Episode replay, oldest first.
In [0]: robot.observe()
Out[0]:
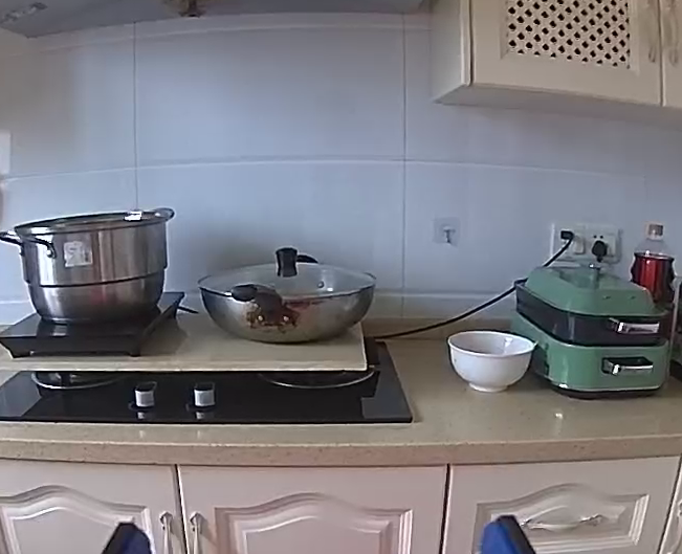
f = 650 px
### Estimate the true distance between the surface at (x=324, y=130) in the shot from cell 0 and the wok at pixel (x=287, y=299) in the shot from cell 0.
About 507 mm.

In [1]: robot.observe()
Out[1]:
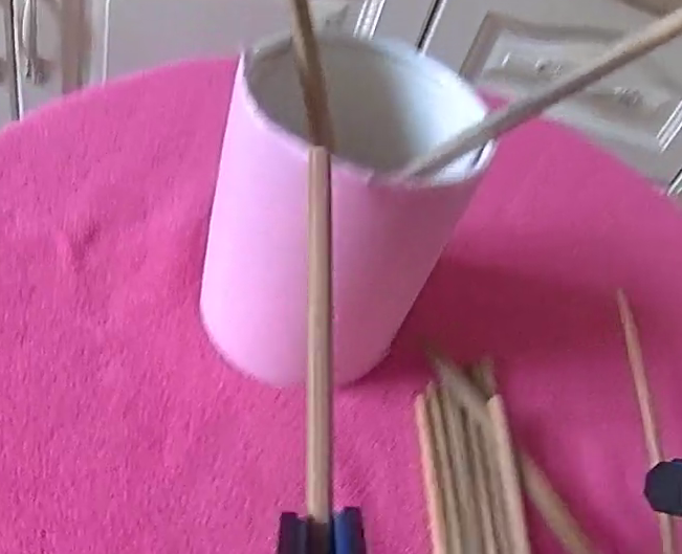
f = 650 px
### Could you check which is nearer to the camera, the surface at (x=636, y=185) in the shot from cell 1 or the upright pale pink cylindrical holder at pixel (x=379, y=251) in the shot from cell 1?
The upright pale pink cylindrical holder at pixel (x=379, y=251) in the shot from cell 1.

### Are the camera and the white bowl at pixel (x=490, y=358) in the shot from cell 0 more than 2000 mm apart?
No.

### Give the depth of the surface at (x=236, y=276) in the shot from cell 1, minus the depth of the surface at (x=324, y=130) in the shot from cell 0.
-1161 mm.

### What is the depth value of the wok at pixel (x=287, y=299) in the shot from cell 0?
About 1007 mm.

